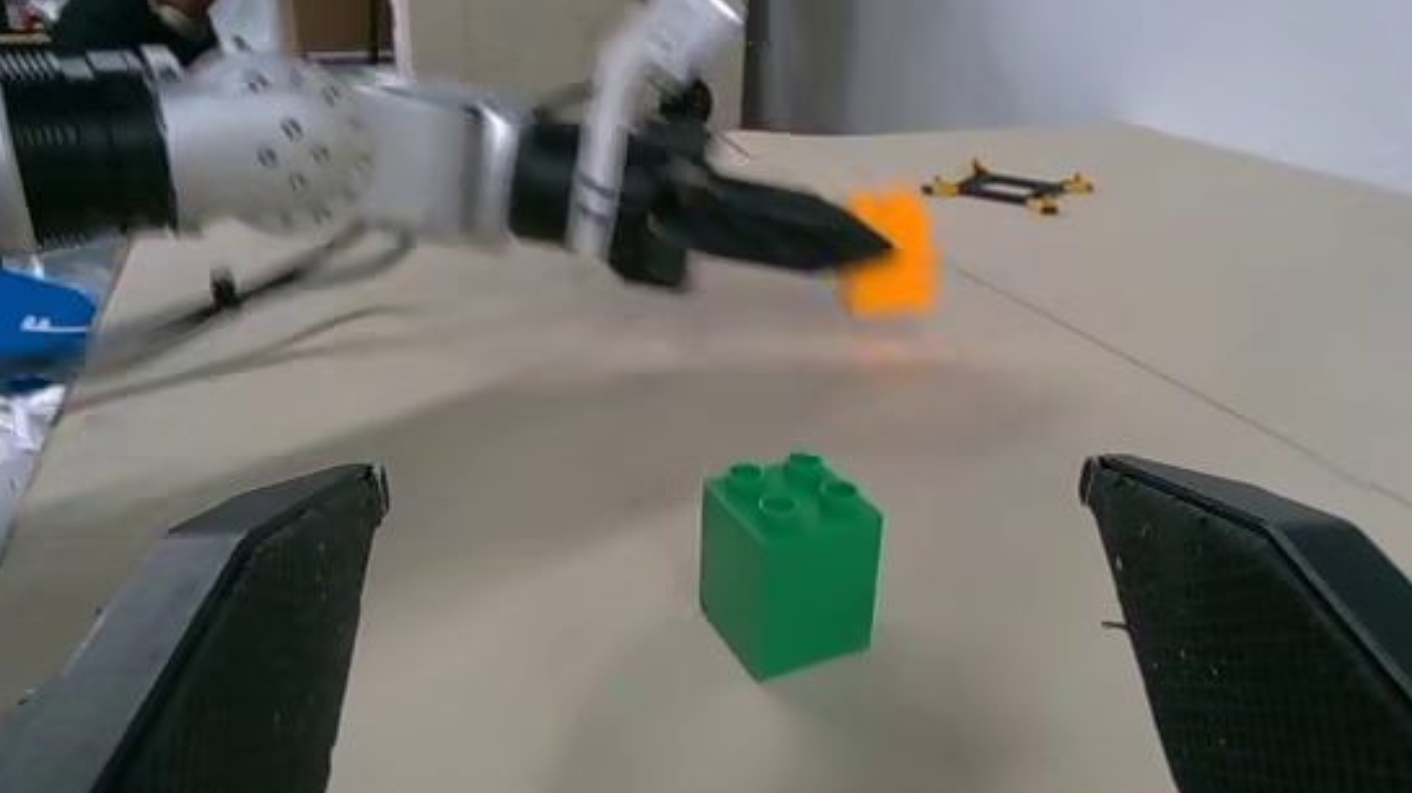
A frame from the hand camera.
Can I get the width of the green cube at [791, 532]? 4.3 centimeters
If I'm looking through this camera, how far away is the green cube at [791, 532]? 23.1 centimeters
